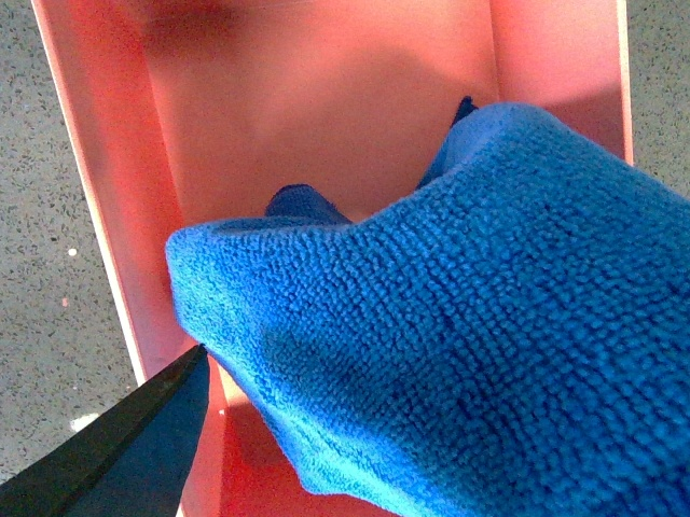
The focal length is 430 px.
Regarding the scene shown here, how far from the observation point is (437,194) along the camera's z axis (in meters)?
0.077

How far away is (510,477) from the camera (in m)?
0.063

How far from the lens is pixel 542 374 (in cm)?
6.4

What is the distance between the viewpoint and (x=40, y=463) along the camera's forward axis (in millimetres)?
62

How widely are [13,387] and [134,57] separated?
0.717 ft

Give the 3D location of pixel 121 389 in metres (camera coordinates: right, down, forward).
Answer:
(-0.148, 0.083, 0.281)

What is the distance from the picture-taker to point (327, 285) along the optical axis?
0.079 m

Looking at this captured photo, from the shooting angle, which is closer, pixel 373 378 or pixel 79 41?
pixel 373 378

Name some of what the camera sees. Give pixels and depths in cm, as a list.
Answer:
- blue fluffy towel (475, 322): 6.8 cm
- salmon-pink bin (322, 107): 25.5 cm

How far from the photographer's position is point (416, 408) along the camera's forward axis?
68mm

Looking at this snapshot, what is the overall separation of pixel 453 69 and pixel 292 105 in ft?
0.328

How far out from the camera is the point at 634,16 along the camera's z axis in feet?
0.864

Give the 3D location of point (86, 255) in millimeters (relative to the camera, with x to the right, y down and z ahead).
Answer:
(-162, -5, 268)

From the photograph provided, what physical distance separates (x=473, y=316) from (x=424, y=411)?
17 mm

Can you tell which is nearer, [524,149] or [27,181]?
[524,149]

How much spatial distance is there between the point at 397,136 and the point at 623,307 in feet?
0.707

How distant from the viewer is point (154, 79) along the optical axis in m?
0.248

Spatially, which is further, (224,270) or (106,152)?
(106,152)
